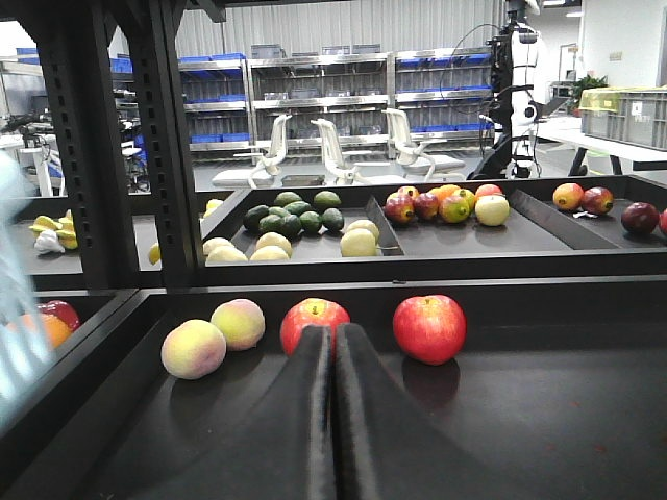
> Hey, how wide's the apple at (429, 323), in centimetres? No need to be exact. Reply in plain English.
The real-world width of the apple at (429, 323) is close to 10 centimetres.
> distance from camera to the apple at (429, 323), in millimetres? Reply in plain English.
From the lens, the apple at (429, 323) is about 674 millimetres away.
